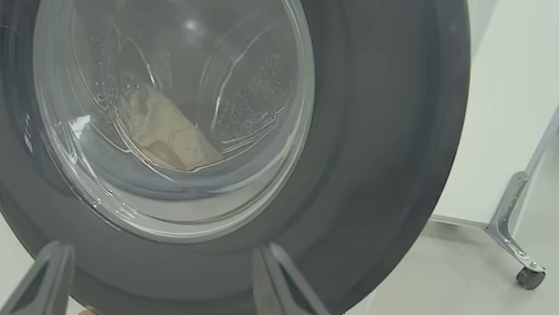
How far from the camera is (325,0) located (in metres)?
0.339

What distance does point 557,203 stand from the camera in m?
2.019

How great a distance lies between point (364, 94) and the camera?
1.100 feet

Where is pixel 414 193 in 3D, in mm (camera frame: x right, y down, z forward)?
(85, 25, 332)

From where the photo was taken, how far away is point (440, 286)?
118.0 cm

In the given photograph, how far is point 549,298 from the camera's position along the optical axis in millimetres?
1272

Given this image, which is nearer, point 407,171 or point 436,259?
point 407,171

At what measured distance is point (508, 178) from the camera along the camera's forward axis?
1.382 m

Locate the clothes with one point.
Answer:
(165, 137)

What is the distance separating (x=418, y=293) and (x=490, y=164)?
429 millimetres

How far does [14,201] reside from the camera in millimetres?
485

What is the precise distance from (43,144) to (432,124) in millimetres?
396

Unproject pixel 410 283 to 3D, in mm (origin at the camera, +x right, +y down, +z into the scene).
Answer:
(295, 294, 1158)

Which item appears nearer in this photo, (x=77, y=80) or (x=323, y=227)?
(x=323, y=227)

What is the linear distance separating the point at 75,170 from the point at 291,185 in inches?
10.58

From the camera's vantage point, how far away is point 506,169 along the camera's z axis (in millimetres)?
1372

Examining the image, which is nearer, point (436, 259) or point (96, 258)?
point (96, 258)

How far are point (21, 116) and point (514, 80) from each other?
1.159 metres
